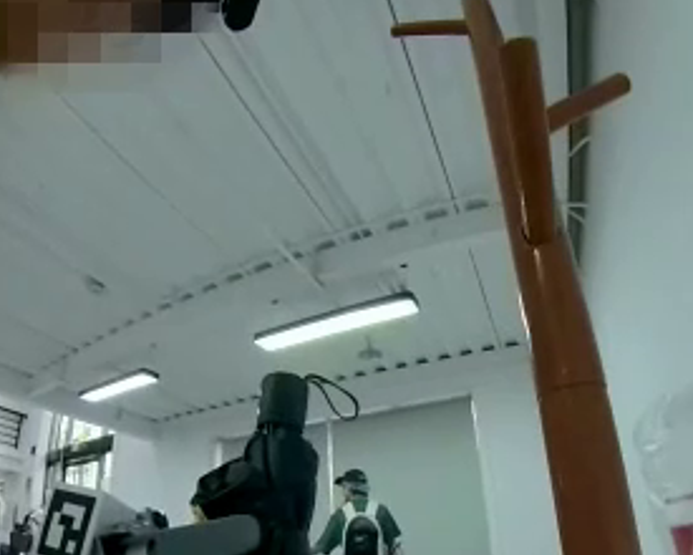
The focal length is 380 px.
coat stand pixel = [555, 377]
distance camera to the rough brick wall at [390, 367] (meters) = Not in the image.
